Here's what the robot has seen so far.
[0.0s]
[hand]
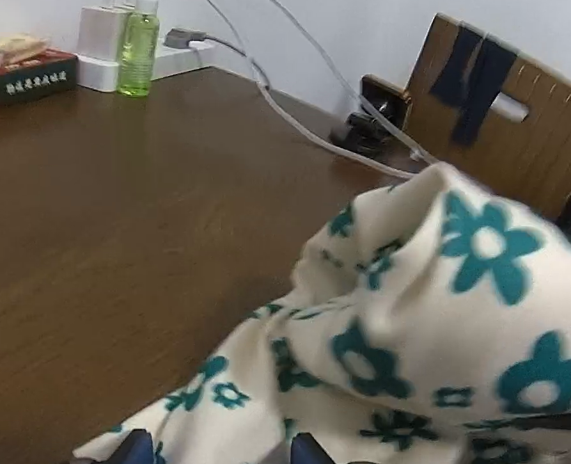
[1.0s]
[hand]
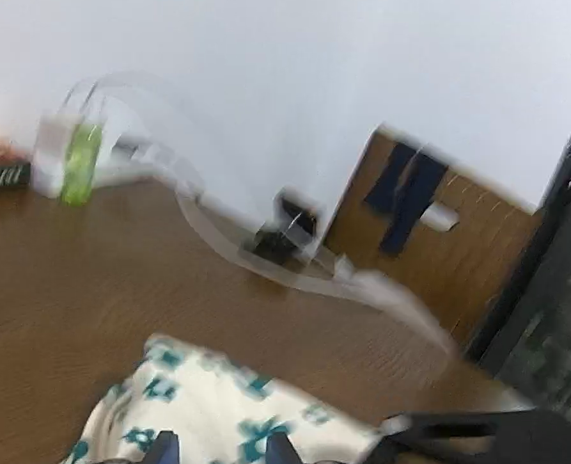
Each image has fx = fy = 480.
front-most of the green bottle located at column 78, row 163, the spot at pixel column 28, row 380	the spot at pixel column 28, row 380
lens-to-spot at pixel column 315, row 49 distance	103.7 cm
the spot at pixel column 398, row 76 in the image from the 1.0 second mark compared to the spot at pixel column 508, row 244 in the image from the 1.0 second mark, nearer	the spot at pixel column 508, row 244 in the image from the 1.0 second mark
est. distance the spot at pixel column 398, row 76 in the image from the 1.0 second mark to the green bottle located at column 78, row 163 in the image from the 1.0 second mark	91.4 cm
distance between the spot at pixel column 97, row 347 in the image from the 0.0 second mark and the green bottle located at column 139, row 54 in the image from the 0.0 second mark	35.6 cm
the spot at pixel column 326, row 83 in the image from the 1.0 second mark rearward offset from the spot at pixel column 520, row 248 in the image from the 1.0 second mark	28.4 cm
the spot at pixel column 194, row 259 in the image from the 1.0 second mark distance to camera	47.1 cm
